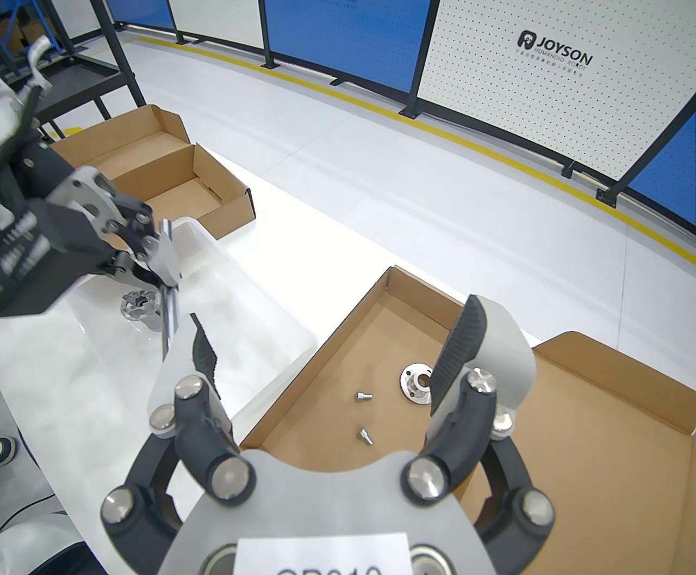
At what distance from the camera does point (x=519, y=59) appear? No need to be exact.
116 cm
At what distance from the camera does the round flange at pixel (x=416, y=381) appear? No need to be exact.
35 cm
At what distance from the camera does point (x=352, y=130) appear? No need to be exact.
147 cm
